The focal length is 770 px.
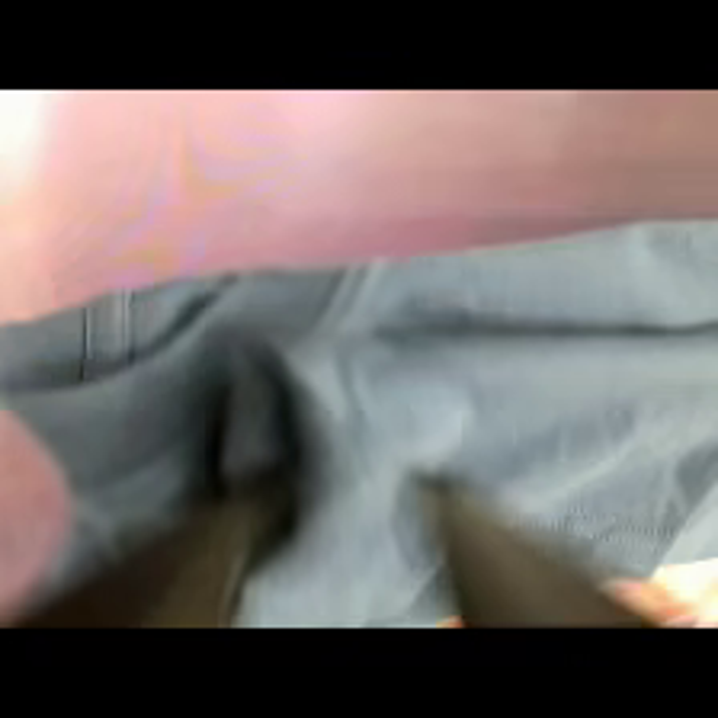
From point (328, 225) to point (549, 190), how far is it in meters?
0.067

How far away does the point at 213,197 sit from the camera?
199 mm

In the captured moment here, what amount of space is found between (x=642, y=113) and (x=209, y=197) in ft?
0.407

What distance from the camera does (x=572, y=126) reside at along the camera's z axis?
215 mm

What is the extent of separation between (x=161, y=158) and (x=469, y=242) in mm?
91

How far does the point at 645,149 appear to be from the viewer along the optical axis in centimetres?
22.5

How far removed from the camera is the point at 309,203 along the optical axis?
0.207 meters

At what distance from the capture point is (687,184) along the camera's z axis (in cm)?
23.5

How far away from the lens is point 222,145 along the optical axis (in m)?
0.193

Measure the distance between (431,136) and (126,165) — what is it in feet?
0.261

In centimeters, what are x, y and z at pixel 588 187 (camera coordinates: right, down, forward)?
(7.5, -5.4, 22.7)

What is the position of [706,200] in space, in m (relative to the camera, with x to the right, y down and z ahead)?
(0.116, -0.053, 0.240)

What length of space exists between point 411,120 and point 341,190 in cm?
2.6

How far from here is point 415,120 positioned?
0.663 ft

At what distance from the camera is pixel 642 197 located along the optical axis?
0.764ft

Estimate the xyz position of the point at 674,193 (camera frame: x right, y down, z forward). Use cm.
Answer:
(10.4, -5.4, 23.5)

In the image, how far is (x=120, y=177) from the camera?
19.0cm
